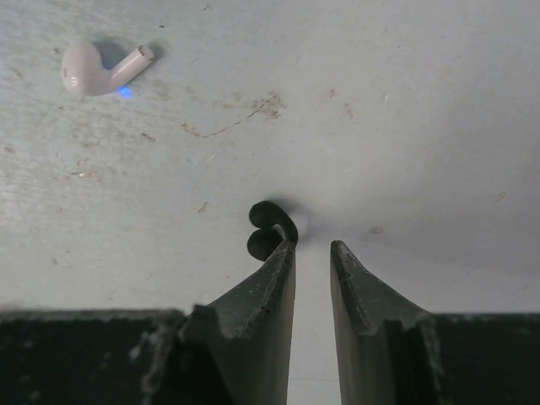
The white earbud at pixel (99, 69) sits 10.1 cm from the gripper's fingertips.
